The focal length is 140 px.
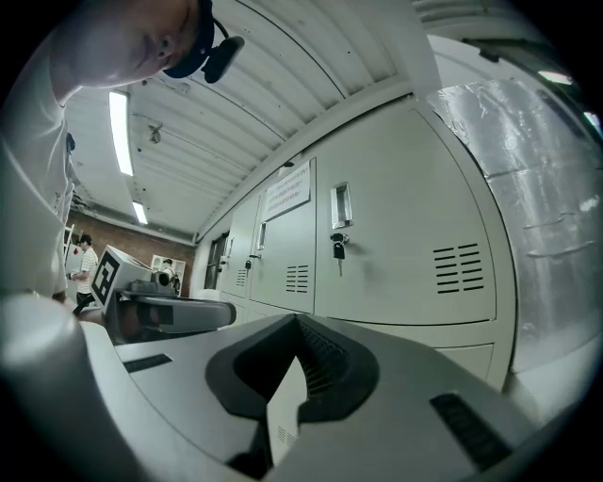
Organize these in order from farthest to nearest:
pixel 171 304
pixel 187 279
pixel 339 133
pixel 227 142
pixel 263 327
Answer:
pixel 187 279
pixel 227 142
pixel 339 133
pixel 171 304
pixel 263 327

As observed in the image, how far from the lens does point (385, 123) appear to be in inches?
9.33

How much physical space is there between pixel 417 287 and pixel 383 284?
0.05 meters

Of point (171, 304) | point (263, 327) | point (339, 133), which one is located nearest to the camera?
point (263, 327)

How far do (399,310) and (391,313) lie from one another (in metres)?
0.01

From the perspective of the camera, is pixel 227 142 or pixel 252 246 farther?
pixel 227 142

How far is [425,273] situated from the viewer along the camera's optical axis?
0.498ft

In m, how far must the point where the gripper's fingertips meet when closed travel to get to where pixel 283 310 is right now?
0.24

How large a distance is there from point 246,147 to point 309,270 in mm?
1725

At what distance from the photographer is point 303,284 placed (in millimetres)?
298

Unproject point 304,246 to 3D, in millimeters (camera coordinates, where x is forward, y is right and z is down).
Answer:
(325, 18, 4)

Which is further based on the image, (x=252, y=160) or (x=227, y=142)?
(x=252, y=160)

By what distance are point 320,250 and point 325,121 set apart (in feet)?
4.12

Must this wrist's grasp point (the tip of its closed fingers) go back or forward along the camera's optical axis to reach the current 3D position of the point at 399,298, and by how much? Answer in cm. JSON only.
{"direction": "forward", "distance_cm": 6.1}

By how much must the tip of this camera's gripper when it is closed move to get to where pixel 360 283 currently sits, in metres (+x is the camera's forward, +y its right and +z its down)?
(0.108, 0.109, 0.010)

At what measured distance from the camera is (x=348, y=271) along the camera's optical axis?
9.28 inches

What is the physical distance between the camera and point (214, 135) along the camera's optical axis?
1198 millimetres

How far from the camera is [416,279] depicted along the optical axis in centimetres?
15.8

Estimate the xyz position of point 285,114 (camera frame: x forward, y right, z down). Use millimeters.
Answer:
(1046, -103, -1212)

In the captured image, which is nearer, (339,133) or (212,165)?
(339,133)

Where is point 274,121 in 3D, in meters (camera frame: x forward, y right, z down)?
(1.123, -0.218, -1.197)

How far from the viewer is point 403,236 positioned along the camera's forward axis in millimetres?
184

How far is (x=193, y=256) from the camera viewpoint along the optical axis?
4109mm

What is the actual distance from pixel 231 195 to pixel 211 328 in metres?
2.49

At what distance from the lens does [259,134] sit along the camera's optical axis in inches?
49.17

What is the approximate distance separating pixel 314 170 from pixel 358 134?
0.498 ft

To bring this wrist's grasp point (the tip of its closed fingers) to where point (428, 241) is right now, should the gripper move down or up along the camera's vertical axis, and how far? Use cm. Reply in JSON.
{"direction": "up", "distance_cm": 5.8}
